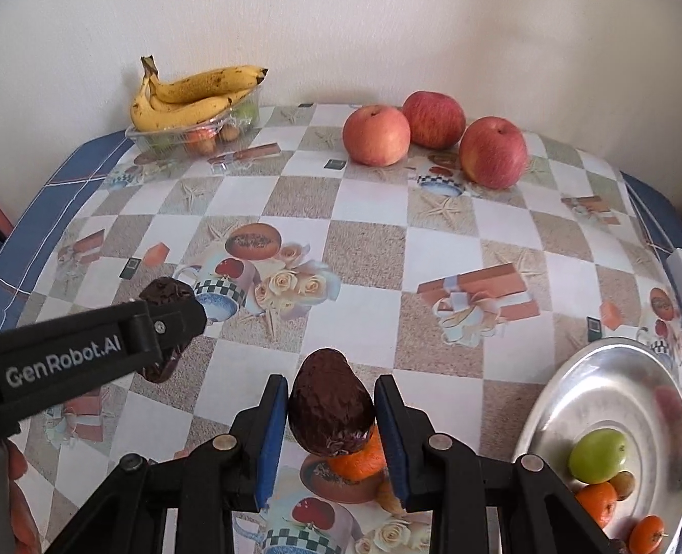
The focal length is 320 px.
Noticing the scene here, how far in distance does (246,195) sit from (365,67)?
249 mm

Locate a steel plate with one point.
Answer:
(636, 412)

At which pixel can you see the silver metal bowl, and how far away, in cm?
(559,402), 16.7 cm

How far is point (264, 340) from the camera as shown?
213 mm

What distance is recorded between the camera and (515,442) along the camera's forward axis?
0.16m

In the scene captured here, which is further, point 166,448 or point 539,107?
point 539,107

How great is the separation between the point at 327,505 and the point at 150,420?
5.42 inches

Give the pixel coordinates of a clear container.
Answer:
(187, 139)

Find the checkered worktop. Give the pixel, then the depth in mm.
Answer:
(370, 249), 248 mm

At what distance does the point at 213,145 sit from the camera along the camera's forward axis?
342 mm

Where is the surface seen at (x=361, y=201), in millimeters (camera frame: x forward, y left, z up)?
(276, -18, 68)

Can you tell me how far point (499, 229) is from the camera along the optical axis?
25.4cm

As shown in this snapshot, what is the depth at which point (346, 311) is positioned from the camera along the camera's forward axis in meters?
0.22

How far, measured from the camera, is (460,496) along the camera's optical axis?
52 millimetres

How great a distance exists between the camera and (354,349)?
0.680ft

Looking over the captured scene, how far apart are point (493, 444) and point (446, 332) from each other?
8.6 centimetres

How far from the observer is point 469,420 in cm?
17.5

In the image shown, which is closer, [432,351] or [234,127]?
[432,351]

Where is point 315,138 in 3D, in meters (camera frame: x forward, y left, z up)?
(0.357, 0.030, 0.171)

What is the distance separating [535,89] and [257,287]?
1.432ft

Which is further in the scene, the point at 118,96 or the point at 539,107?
the point at 118,96
